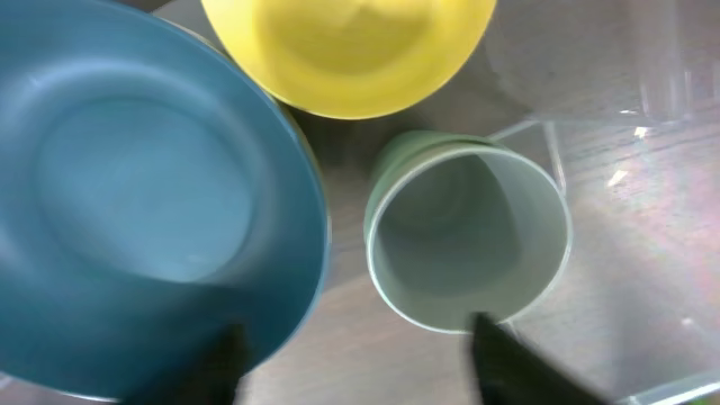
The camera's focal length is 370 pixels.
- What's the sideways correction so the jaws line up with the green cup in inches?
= right: 2.6
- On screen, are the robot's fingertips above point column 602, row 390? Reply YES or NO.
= YES
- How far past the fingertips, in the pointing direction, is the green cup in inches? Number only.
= 4.9
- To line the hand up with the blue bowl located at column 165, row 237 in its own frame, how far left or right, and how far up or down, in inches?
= left: 4.7; down: 1.8
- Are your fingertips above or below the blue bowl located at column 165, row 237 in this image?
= below
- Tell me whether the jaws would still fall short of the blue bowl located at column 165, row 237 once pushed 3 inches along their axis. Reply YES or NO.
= YES
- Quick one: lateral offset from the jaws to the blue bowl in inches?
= left: 4.7
